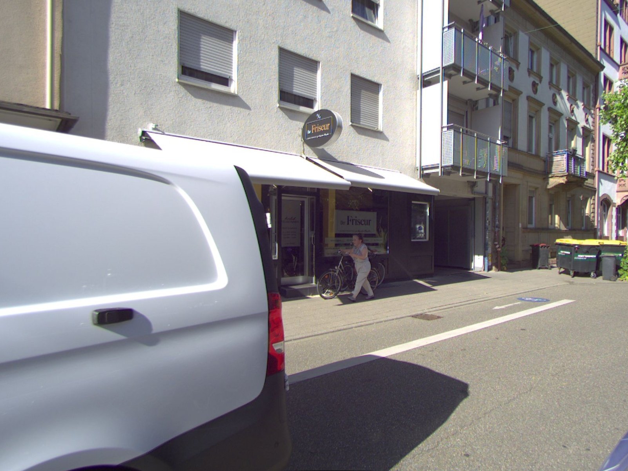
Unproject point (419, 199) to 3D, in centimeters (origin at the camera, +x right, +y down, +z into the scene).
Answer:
(339, -107, 1207)

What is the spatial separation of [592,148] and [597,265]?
11.4 m

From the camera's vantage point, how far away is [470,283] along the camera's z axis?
11.5 metres

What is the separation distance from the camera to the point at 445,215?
15780mm

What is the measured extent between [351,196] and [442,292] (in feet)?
14.1

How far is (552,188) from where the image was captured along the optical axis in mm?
18379

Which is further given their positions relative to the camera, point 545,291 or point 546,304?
point 545,291

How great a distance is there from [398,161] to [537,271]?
7.68m

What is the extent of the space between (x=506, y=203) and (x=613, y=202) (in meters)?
13.3

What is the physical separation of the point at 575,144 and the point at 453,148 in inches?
548

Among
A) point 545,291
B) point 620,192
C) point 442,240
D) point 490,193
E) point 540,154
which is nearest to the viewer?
point 545,291

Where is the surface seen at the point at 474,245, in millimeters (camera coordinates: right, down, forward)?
(6264, 382, 14731)

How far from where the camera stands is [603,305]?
8.20 meters

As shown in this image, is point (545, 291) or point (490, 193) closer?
point (545, 291)

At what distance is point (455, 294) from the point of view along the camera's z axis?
9598 mm

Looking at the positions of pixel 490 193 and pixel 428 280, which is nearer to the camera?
pixel 428 280

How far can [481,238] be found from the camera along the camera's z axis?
47.9ft

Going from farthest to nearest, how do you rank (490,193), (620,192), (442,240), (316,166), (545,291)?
(620,192)
(442,240)
(490,193)
(545,291)
(316,166)

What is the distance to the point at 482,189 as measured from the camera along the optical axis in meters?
14.3

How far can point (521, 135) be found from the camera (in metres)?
16.1

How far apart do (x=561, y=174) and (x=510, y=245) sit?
418cm

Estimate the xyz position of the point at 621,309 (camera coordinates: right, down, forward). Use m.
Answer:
(6.28, 1.46, 7.59)

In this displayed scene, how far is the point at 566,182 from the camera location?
18946 mm
